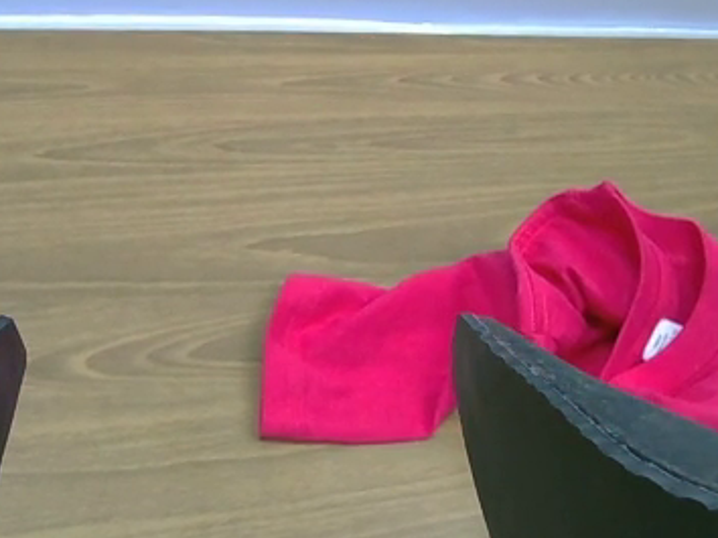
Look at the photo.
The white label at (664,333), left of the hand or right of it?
right

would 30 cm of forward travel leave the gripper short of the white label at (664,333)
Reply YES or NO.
NO

